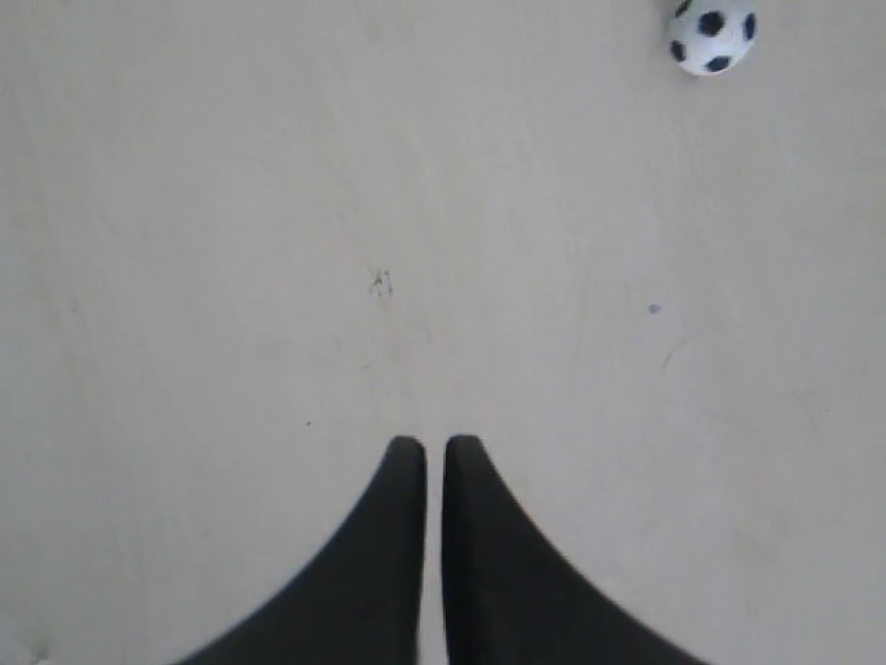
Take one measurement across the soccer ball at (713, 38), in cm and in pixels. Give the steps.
True span ≈ 4.1 cm
Endpoints: (667, 38), (756, 38)
Span in pixels = 756 - 667 = 89 px
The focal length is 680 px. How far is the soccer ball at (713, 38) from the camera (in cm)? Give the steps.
Depth = focal length · true span / span in pixels = 680 · 4.1 / 89 = 31.3 cm
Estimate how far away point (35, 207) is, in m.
0.304
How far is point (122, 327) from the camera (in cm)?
30.4
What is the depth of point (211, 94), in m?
0.308
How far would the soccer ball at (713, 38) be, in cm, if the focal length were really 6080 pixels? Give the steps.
Depth = focal length · true span / span in pixels = 6080 · 4.1 / 89 = 280.1 cm
